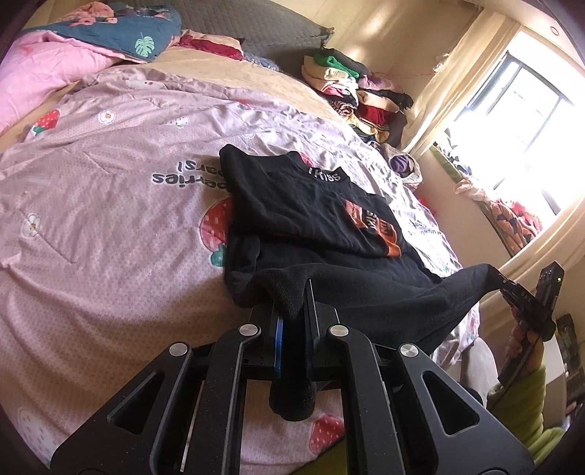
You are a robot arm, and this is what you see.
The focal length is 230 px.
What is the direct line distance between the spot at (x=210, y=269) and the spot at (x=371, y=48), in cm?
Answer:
282
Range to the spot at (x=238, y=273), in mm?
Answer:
215
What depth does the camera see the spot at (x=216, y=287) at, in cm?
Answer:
20
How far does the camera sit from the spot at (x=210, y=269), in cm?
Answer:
21
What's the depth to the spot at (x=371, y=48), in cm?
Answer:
180
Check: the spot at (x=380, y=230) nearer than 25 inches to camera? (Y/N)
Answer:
Y
